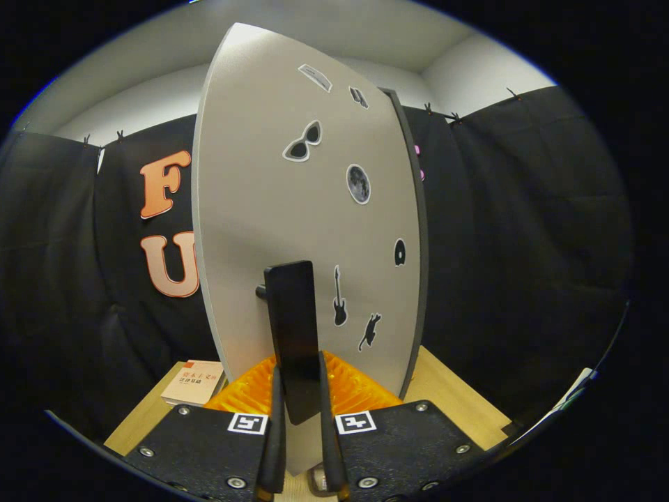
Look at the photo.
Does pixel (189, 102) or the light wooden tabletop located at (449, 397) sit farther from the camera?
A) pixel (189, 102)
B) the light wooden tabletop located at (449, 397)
A
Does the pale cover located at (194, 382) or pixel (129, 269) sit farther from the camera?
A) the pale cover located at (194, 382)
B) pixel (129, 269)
B
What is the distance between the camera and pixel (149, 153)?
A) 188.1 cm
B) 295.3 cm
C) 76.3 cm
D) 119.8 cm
C
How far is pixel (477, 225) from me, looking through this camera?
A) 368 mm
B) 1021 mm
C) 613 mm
B
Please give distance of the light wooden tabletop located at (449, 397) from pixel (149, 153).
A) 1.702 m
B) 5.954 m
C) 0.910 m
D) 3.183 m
A
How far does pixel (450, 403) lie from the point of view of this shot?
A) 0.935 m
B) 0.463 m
B
